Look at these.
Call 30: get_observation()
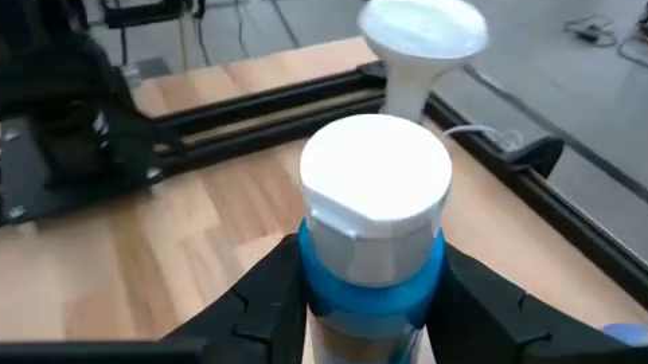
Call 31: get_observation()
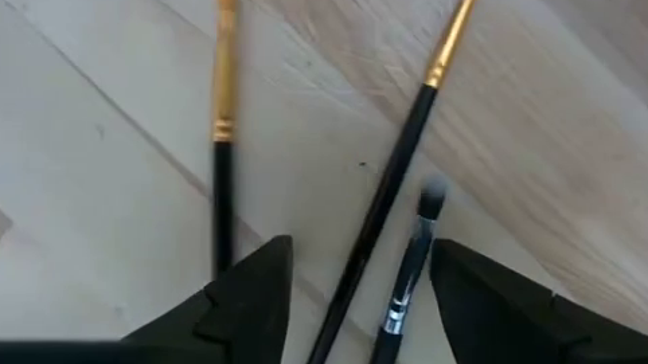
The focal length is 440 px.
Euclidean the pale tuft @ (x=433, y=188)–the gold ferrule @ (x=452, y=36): 3.6 centimeters
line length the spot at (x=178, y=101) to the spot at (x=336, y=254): 5.4 centimeters
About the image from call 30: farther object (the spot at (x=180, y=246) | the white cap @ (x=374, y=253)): the spot at (x=180, y=246)
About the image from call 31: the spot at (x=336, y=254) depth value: 11.0 centimeters
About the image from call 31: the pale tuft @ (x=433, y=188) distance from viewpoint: 10.6 centimeters
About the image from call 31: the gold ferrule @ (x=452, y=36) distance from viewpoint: 10.1 centimeters
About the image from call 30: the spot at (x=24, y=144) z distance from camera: 40.0 centimeters
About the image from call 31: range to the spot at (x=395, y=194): 10.6 centimeters
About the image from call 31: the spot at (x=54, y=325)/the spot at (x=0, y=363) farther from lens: the spot at (x=54, y=325)
